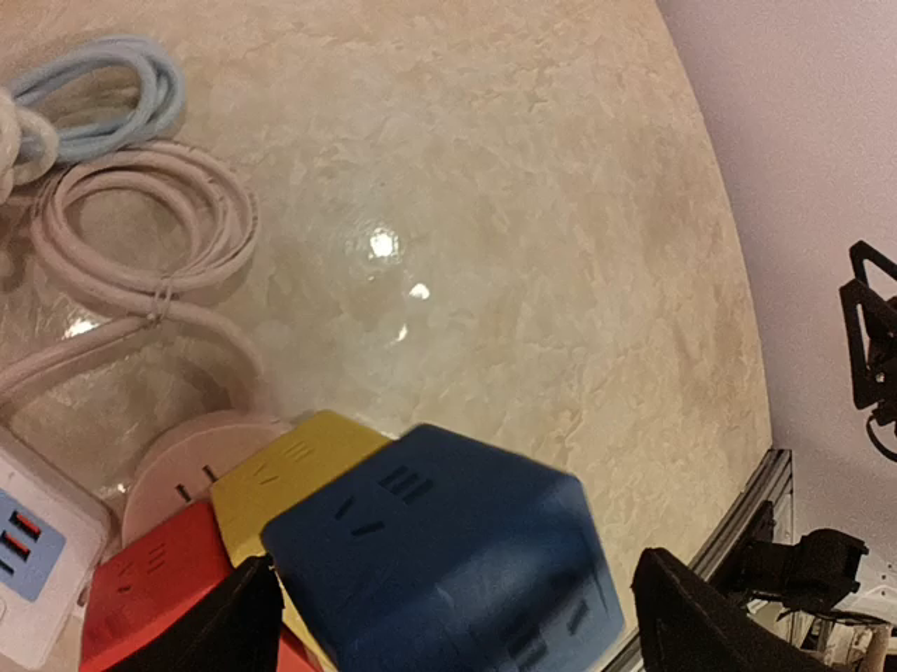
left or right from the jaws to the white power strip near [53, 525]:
left
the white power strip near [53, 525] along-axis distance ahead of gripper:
2.5 centimeters
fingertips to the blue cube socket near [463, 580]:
0.8 centimeters
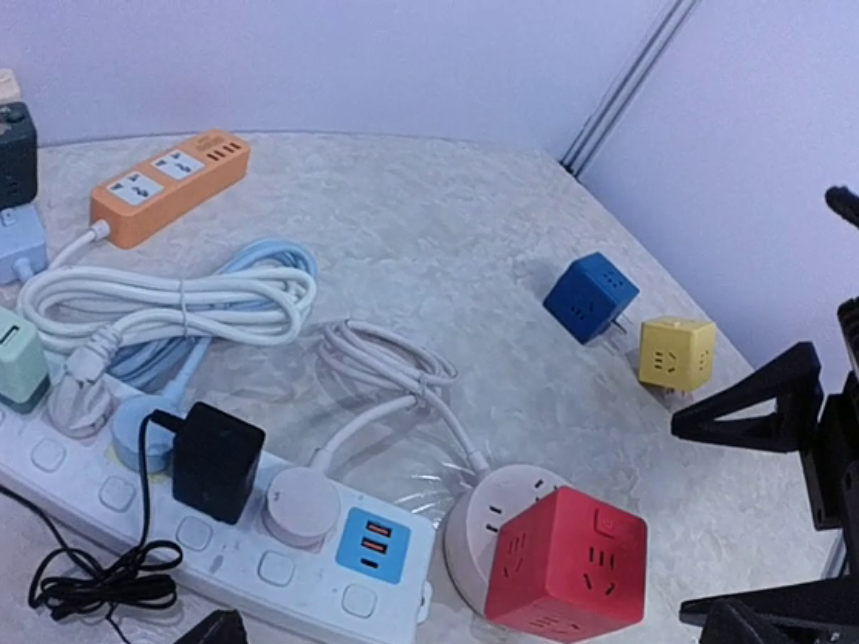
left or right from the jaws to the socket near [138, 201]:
left
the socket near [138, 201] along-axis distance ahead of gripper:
29.0 centimeters
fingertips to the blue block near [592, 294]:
43.0 centimeters
